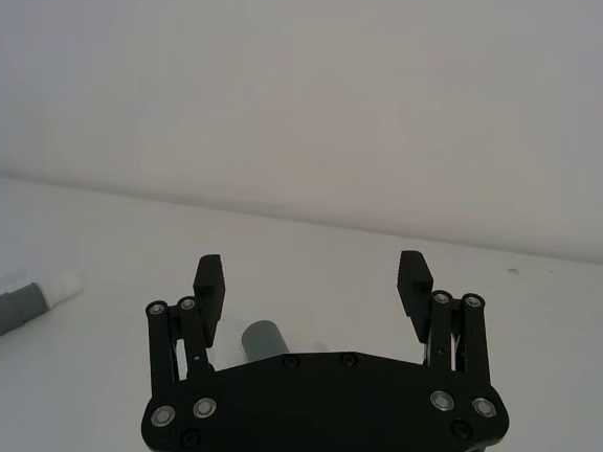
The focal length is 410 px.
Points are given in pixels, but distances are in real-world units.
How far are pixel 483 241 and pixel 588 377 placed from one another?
0.561ft

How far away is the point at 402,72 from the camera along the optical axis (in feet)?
1.206

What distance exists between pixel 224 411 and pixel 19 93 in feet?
1.709

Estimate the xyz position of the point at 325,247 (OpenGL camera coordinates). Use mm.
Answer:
(24, -22, -421)

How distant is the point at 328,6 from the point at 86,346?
0.333m

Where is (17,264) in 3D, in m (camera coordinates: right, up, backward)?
(-0.260, -0.035, -0.370)

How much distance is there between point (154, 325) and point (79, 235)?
331 millimetres

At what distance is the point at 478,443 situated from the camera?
95 mm

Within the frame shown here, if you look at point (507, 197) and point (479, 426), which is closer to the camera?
point (479, 426)

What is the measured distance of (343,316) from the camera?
1.109 feet

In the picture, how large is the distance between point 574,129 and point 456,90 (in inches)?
4.30

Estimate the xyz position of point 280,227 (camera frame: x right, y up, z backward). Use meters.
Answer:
(-0.024, -0.002, -0.451)

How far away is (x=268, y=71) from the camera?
15.46 inches

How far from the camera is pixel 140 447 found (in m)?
0.234

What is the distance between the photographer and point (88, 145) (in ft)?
1.599

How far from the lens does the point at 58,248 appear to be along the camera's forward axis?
1.302ft

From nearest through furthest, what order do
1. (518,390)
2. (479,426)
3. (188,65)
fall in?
(479,426)
(518,390)
(188,65)

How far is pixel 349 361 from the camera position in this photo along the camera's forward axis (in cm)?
11.7

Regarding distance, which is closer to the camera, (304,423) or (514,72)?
(304,423)

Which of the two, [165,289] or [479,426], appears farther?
[165,289]

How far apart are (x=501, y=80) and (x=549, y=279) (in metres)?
0.191

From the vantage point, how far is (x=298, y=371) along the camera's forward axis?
112 millimetres

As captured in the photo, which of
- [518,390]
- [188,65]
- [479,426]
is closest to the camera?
[479,426]
